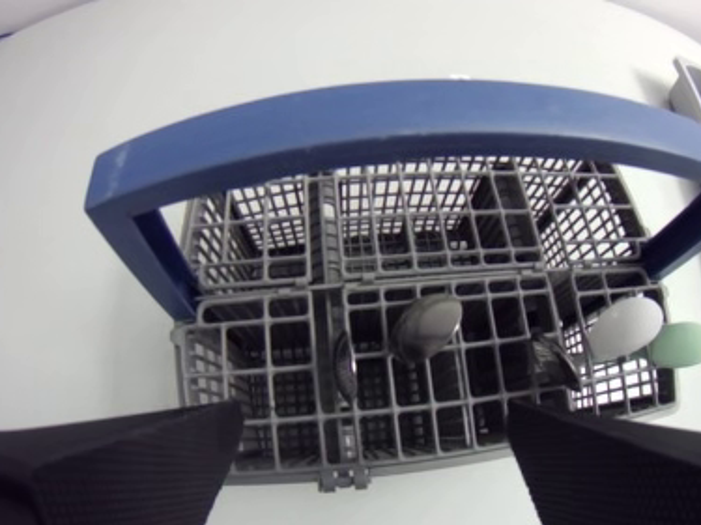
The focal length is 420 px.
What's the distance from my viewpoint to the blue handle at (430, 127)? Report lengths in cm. Somewhere near 7.4 centimetres.
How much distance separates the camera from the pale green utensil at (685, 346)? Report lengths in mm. Estimated at 149 millimetres.
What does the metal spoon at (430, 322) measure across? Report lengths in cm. The metal spoon at (430, 322): about 2.0 centimetres.
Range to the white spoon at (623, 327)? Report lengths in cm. Looks like 14.4 centimetres.
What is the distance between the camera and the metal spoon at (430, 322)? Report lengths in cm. Estimated at 13.9 centimetres.
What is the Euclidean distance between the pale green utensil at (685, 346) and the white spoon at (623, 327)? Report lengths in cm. Roughly 4.0 centimetres in a straight line.
